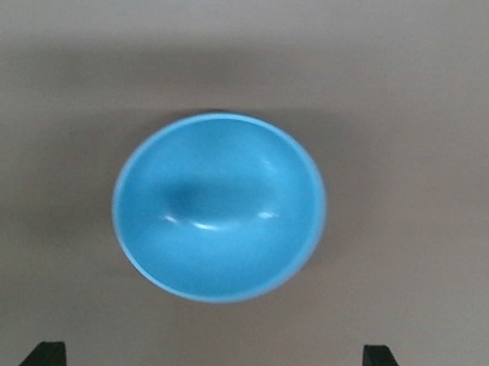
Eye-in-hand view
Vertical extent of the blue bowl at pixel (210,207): 5 centimeters
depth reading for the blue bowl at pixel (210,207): 37 centimeters
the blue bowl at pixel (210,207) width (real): 14 centimeters
